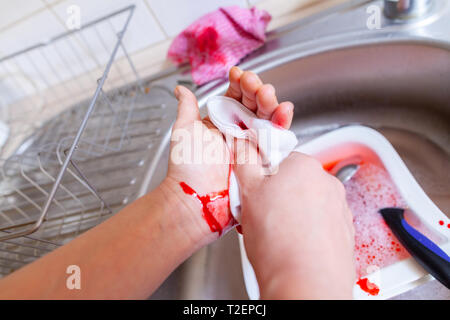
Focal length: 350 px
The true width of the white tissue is 0.090 m.
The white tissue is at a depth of 0.389 m.
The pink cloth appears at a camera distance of 0.533 m.
